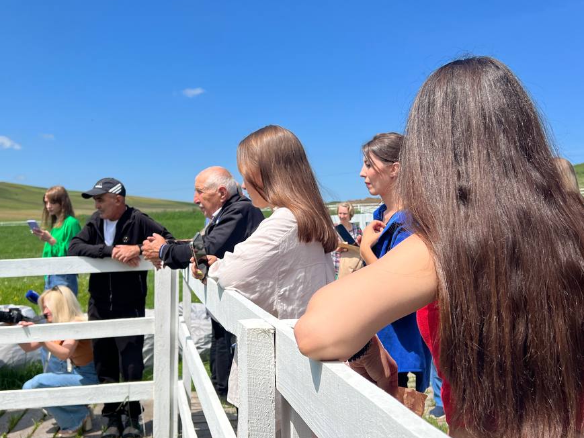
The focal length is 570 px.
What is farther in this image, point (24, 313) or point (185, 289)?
point (24, 313)

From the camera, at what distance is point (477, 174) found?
1125 millimetres

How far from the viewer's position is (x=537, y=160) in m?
1.17

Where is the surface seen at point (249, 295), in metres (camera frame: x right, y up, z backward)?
(-0.18, -0.33, -2.43)

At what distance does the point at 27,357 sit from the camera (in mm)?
5989

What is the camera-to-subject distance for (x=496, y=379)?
3.48 feet

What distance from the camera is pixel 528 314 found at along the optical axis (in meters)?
1.05

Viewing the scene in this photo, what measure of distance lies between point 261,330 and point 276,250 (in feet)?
3.11

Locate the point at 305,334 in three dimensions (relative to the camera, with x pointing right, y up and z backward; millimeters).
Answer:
(25, -228, -1124)

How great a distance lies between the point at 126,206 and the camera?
460 centimetres

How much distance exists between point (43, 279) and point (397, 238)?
14.5m

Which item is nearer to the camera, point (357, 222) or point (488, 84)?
point (488, 84)

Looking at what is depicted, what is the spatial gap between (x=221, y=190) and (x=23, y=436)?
8.87 ft

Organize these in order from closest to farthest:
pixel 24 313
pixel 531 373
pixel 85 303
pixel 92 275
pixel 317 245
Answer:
pixel 531 373 < pixel 317 245 < pixel 92 275 < pixel 24 313 < pixel 85 303

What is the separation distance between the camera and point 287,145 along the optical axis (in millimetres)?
2632

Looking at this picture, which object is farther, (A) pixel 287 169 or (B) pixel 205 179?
(B) pixel 205 179

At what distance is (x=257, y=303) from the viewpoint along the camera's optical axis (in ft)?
8.20

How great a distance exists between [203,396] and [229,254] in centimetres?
70

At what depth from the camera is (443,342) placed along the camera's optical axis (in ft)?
3.56

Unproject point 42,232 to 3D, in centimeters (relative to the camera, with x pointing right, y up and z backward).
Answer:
(-308, -17, -679)

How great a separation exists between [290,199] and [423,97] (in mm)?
1353

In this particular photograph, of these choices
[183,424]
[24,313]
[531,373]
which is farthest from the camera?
[24,313]

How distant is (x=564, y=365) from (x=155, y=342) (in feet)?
11.1
